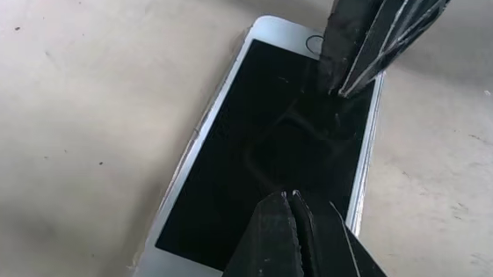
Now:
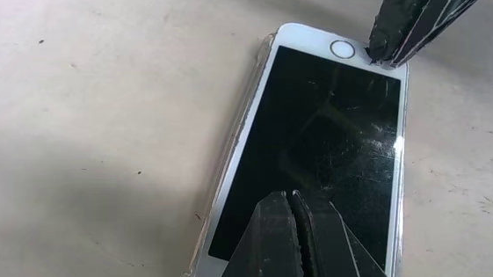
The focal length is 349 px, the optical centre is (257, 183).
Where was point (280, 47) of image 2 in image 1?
[254, 41]
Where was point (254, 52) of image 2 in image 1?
[231, 44]
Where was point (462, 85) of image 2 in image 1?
[448, 86]
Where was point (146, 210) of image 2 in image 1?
[102, 200]
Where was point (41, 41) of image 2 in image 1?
[17, 28]
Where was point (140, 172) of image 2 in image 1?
[101, 163]
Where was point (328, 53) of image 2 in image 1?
[302, 48]
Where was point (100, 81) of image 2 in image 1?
[72, 70]
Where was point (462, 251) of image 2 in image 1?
[426, 257]
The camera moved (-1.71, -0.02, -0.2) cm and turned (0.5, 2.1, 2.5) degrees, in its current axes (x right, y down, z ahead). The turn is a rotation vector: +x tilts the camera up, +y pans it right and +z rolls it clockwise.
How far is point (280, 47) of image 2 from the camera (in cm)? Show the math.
Match in image 1: (254, 41)
Lens distortion: small
Corrected for the turn = (254, 41) rotated by (-0.5, -2.1, -2.5) degrees = (235, 45)
Disparity in x = 235 - 280 = -45 px
Pixels from centre = 235 - 257 = -22 px
Depth = (focal length × move right - pixels from centre × move ahead) / disparity = (349 × (-1.71) - (-22) × (-0.2)) / (-45) = (-596.79 - 4.4) / (-45) = -601.19 / (-45) = 13.4 cm
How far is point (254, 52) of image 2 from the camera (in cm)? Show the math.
Match in image 1: (231, 44)
Lens distortion: small
Corrected for the turn = (231, 44) rotated by (-0.5, -2.1, -2.5) degrees = (212, 49)
Disparity in x = 212 - 254 = -42 px
Pixels from centre = 212 - 257 = -45 px
Depth = (focal length × move right - pixels from centre × move ahead) / disparity = (349 × (-1.71) - (-45) × (-0.2)) / (-42) = (-596.79 - 9) / (-42) = -605.79 / (-42) = 14.4 cm
